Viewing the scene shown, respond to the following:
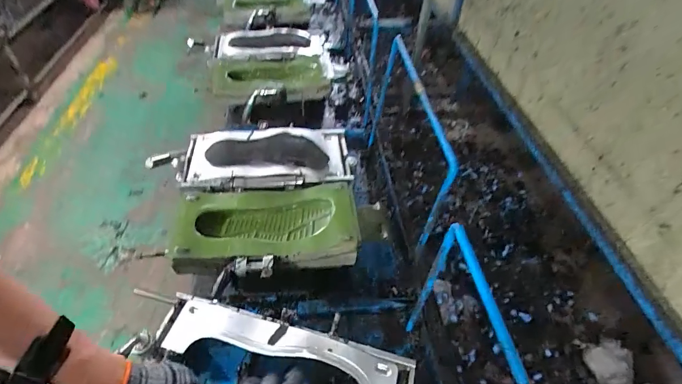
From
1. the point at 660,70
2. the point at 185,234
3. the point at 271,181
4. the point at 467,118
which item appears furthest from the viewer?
the point at 467,118

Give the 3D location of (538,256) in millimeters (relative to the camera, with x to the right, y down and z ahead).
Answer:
(951, 313, 1915)

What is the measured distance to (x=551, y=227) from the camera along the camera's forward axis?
6.376 feet

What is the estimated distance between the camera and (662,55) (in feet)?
3.378

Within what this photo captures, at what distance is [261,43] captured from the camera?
4.625 ft

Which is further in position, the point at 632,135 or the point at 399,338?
the point at 632,135

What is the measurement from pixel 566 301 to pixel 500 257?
0.326 m

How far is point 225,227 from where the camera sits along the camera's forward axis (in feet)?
2.797

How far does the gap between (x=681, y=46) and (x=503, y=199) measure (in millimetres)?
1235

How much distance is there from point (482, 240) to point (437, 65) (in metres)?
1.346

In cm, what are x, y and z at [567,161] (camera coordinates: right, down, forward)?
(75.2, -10.3, 132.5)

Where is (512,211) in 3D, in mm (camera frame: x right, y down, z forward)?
(904, 105, 2092)

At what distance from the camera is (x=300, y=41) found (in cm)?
142.0

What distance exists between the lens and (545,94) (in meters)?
1.370

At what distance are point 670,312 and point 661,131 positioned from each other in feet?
1.497

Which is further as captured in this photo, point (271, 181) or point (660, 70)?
point (660, 70)

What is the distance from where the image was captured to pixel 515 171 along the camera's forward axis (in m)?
2.172

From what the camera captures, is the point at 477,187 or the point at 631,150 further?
the point at 477,187

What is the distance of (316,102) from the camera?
49.58 inches

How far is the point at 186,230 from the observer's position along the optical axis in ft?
2.488

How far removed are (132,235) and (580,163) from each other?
1.980 m

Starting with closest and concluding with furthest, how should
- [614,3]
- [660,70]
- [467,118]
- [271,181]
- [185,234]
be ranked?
[185,234] < [271,181] < [660,70] < [614,3] < [467,118]

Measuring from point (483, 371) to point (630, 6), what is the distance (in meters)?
1.251
